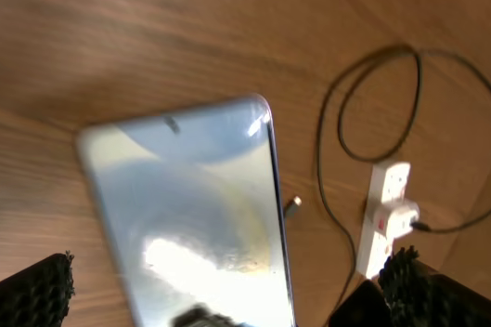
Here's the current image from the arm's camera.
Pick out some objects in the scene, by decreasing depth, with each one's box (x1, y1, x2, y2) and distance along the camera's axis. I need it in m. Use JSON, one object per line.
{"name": "white power strip", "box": [356, 162, 420, 279], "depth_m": 0.439}
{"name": "white plug adapter", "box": [372, 200, 420, 240], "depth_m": 0.437}

